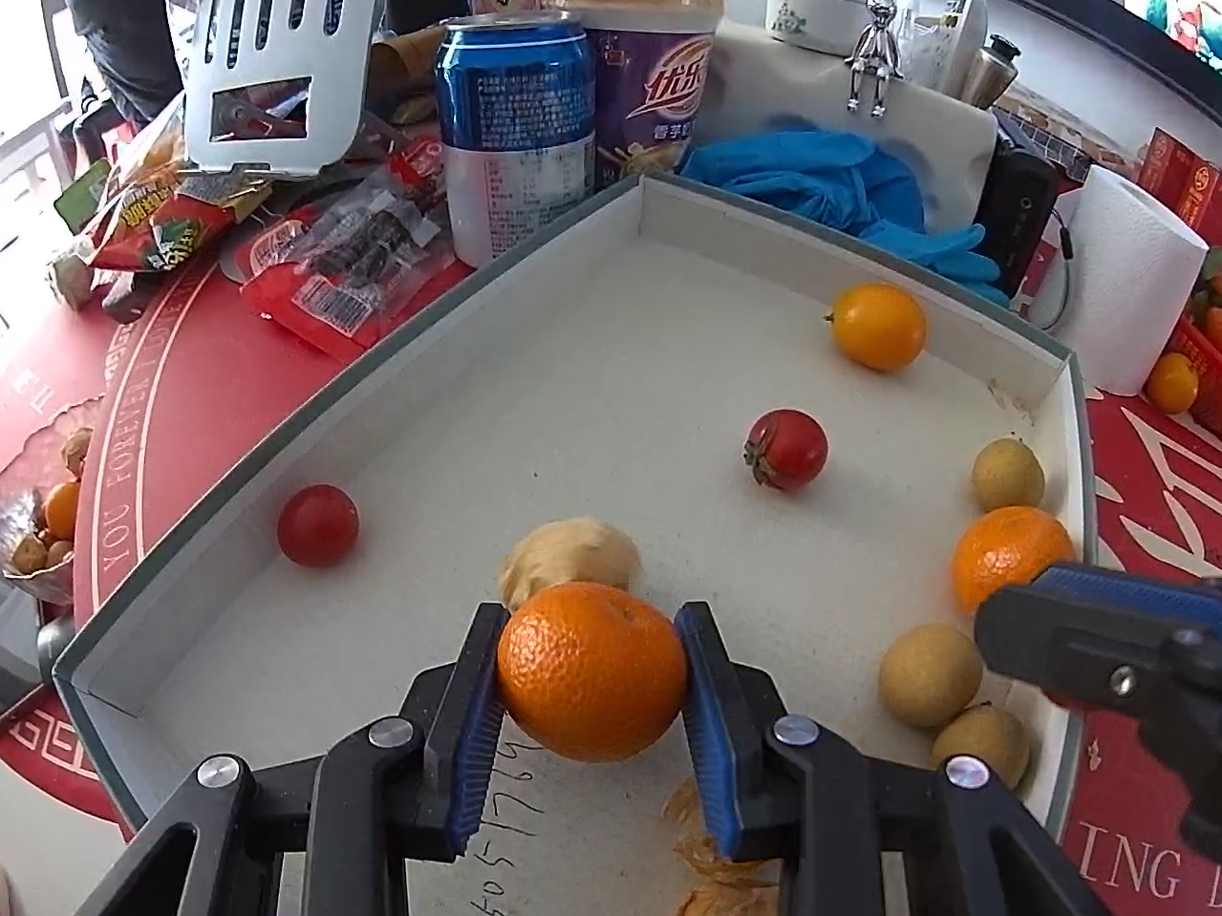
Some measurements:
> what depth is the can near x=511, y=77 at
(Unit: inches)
6.9
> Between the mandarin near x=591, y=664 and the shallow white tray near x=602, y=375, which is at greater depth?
shallow white tray
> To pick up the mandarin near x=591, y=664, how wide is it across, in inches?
1.3
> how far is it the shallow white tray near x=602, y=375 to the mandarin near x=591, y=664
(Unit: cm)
12.5
